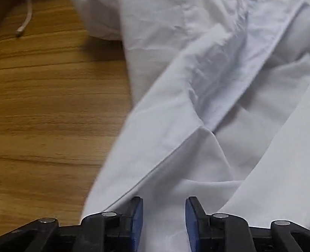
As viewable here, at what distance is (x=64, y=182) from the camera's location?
24.4 cm

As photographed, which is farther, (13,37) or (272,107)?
(13,37)

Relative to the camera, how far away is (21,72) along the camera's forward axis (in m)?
0.340

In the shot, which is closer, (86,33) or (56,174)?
(56,174)

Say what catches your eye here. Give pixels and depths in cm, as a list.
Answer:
- crumpled white button-up shirt [243,60]: 27.4 cm
- wooden table [17,106]: 30.4 cm

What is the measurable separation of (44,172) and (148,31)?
0.173 metres

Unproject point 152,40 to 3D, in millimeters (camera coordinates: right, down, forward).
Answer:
(-3, -87, 280)

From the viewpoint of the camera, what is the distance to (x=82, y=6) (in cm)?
30.8

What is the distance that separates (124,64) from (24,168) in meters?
0.165

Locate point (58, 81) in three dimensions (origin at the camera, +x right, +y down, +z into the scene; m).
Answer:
(-0.116, -0.054, 0.323)

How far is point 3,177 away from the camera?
0.818 ft

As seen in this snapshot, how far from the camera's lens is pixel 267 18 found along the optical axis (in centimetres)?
29.3

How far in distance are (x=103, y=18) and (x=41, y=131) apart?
0.151 meters

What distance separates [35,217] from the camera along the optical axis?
22.4 centimetres

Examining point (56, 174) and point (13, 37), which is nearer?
point (56, 174)

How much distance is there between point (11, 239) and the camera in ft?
0.245

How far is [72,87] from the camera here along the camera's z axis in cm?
31.4

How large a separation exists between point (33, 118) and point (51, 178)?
0.082 metres
